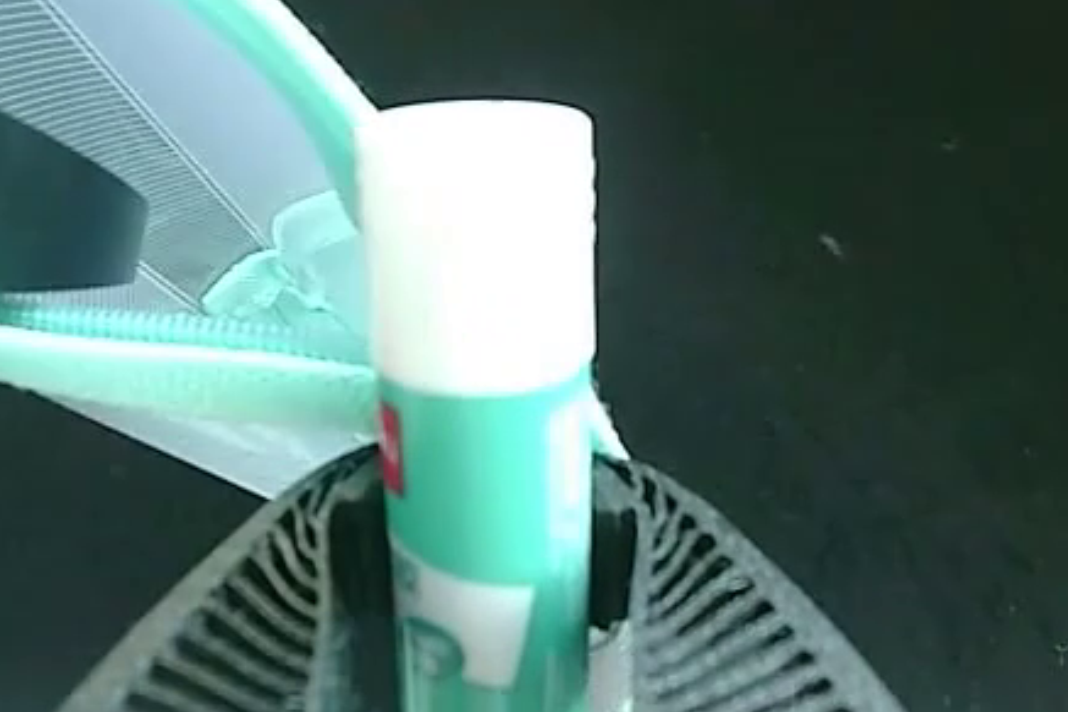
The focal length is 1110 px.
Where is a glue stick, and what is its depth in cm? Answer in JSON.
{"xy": [477, 192], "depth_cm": 10.1}
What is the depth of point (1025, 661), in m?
0.283
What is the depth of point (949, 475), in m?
0.308
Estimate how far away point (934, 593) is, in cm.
29.4
